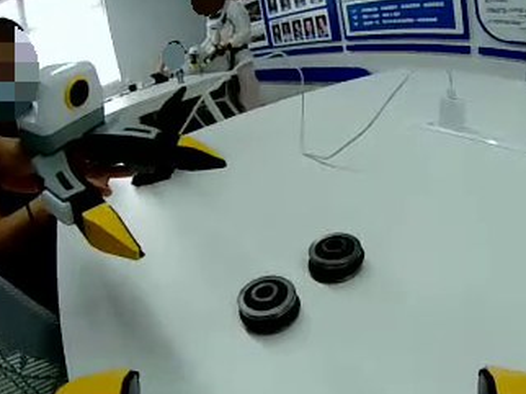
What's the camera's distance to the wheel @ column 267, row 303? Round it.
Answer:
9in
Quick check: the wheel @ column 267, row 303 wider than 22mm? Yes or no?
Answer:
yes
